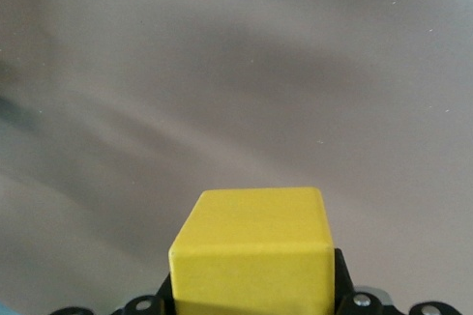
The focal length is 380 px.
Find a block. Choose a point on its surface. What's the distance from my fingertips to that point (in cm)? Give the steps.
Where the fingertips would meet: at (262, 266), depth ≈ 16.4 cm
Block: at (251, 254), depth ≈ 11.5 cm
Forward = object depth − fingertip depth = 11.5 − 16.4 = -4.9 cm
Right of the fingertips ≈ 0.0 cm
Down from the fingertips ≈ -2.1 cm
Distance = √(forward² + right² + down²) = √((-4.9)² + 0.0² + (-2.1)²) = 5.3 cm
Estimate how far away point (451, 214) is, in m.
0.41
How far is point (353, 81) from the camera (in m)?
0.39
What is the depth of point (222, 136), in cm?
47.1
